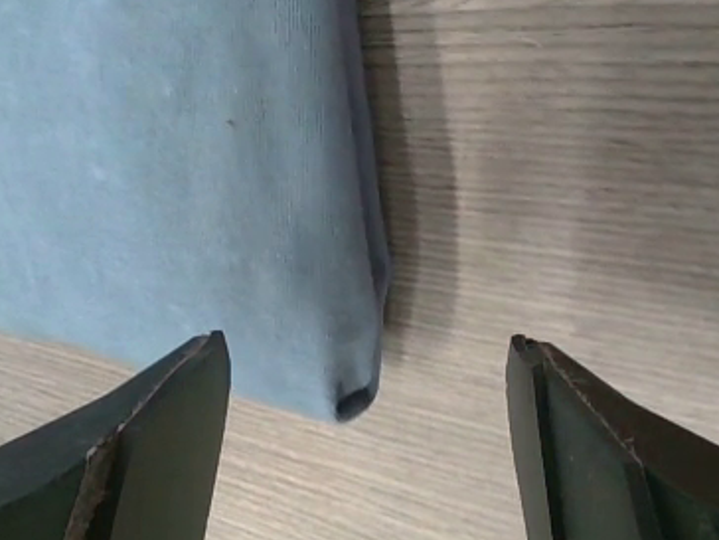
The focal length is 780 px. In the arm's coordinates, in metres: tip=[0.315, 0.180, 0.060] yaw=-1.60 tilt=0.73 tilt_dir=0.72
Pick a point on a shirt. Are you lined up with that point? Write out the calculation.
Shirt: at (66, 86)
Spot straight below the gripper: (471, 279)
Gap right in the picture ≈ -0.101 m
Gap up in the picture ≈ 0.042 m
Picture right, in the arm's axes = (cos(yaw), sin(yaw)) = (cos(-1.60), sin(-1.60)) = (-0.029, -1.000)
Picture up, in the arm's axes = (-sin(yaw), cos(yaw)) = (1.000, -0.029)
Move = gap right · picture right + gap up · picture up = -0.101 · (-0.029, -1.000) + 0.042 · (1.000, -0.029) = (0.045, 0.100) m
Target = tip + move = (0.315, 0.180) + (0.045, 0.100) = (0.360, 0.280) m
Length of the move = √(0.045² + 0.100²) = 0.110 m
Lined up (within 0.02 m)? 0.110 ≥ 0.02, so no
